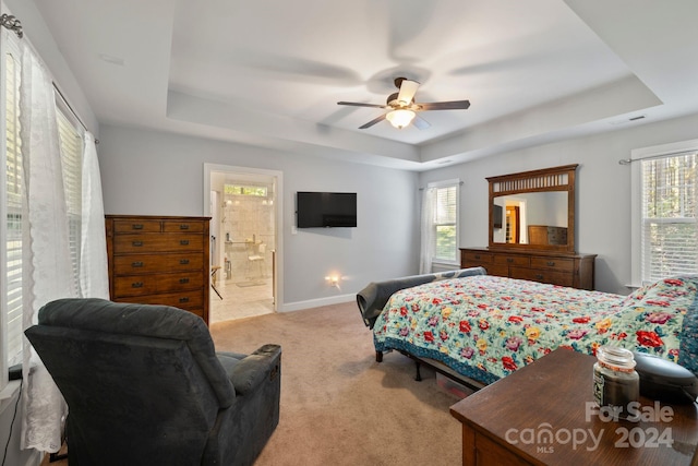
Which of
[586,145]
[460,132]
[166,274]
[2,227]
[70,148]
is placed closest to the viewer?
[2,227]

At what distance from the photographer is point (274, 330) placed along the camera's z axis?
376 cm

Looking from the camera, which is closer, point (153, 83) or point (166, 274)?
point (153, 83)

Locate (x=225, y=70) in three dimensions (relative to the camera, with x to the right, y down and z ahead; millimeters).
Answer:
(-1150, -1509, 2812)

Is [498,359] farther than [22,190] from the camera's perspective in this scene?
Yes

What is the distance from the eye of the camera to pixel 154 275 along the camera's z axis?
312 cm

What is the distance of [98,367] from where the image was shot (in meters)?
1.13

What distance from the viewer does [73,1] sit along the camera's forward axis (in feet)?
5.43

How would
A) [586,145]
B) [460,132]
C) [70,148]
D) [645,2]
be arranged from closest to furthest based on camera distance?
1. [645,2]
2. [70,148]
3. [586,145]
4. [460,132]

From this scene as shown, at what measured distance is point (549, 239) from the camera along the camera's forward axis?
4086 mm

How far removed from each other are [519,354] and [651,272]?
2753 millimetres

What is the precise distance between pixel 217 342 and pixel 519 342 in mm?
2995

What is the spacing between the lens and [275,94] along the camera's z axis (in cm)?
330

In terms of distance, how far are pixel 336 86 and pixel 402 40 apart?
945 millimetres

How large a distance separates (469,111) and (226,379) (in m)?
3.84

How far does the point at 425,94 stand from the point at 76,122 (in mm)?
3214

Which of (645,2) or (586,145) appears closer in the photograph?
(645,2)

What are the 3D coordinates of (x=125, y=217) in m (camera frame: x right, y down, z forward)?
(-2.19, -0.15, 2.98)

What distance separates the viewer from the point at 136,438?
1259mm

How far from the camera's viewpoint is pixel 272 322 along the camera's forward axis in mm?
4062

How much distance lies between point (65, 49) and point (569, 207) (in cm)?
519

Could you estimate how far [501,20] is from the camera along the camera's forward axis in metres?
2.11

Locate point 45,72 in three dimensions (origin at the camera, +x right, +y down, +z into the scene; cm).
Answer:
(-162, -85, 161)
